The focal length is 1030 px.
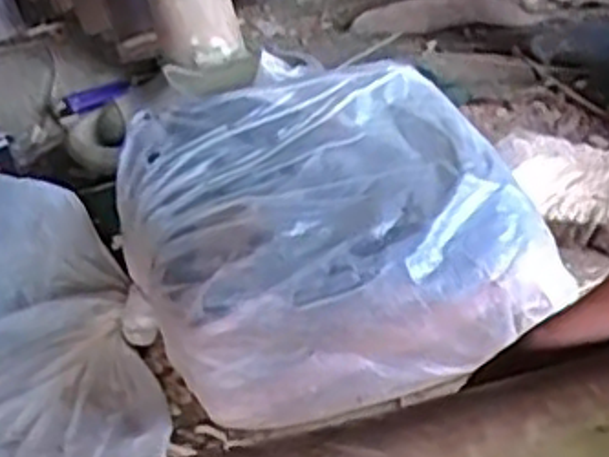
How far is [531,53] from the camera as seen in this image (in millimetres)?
1017

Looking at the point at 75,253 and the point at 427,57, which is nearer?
the point at 75,253

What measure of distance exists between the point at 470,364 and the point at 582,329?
0.33 metres

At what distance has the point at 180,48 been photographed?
3.297 feet

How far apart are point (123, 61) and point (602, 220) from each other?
21.63 inches

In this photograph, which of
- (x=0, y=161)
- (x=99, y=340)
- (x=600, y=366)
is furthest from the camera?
(x=0, y=161)

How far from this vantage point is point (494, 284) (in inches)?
26.25

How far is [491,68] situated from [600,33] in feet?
0.38

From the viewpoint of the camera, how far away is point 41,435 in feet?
2.32

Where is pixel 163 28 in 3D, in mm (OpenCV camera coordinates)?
(-136, -194, 1002)

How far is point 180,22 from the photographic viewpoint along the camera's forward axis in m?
1.01

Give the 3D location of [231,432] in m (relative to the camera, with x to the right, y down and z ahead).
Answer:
(-0.050, 0.141, 0.713)

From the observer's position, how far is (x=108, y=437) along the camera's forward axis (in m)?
0.69

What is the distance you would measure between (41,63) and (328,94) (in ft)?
1.50

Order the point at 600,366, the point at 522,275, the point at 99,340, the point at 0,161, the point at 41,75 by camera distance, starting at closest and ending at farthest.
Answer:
the point at 600,366 < the point at 522,275 < the point at 99,340 < the point at 0,161 < the point at 41,75

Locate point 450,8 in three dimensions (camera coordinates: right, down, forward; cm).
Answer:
(15.9, -24.0, 111.9)

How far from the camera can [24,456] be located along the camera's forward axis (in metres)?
0.70

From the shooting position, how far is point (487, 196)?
706 millimetres

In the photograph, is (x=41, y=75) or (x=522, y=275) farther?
(x=41, y=75)

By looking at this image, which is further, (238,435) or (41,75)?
(41,75)

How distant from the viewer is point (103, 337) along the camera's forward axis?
0.76m

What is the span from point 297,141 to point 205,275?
158 mm

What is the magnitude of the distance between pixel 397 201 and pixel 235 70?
38.5 centimetres
